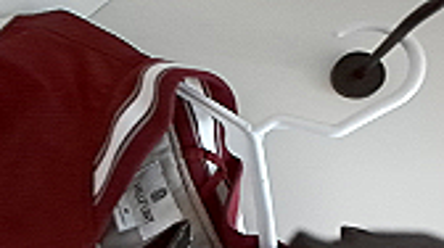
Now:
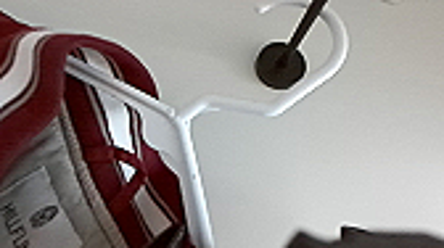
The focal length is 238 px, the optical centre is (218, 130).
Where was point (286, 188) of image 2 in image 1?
[351, 193]
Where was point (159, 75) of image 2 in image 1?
[240, 86]
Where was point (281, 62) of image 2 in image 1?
[358, 73]
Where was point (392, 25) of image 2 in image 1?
out of view
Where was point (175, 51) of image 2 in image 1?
[254, 63]
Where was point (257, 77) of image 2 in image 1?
[331, 86]
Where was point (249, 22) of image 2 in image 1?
[327, 30]
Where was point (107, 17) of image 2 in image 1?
[198, 35]
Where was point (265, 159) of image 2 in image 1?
[332, 165]
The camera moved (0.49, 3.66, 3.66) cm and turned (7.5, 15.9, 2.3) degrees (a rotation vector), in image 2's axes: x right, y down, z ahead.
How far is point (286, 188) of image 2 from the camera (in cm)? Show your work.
In image 1: (351, 193)
Lens distortion: small
Corrected for the turn = (351, 193) rotated by (-7.5, -15.9, -2.3) degrees = (280, 215)
Disparity in y = 215 - 188 = 27 px
Pixels from centre = 215 - 130 = 85 px
Depth = (focal length * move down - pixels from centre * move ahead) / disparity = (238 * 3.66 - 85 * 3.66) / 27 = (871.08 - 311.1) / 27 = 559.98 / 27 = 20.7 cm
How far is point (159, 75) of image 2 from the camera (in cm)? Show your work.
In image 1: (240, 86)
Lens distortion: small
Corrected for the turn = (240, 86) rotated by (-7.5, -15.9, -2.3) degrees = (172, 118)
Disparity in y = 118 - 75 = 43 px
Pixels from centre = 118 - 130 = -12 px
Depth = (focal length * move down - pixels from centre * move ahead) / disparity = (238 * 3.66 - (-12) * 3.66) / 43 = (871.08 - (-43.92)) / 43 = 915 / 43 = 21.3 cm
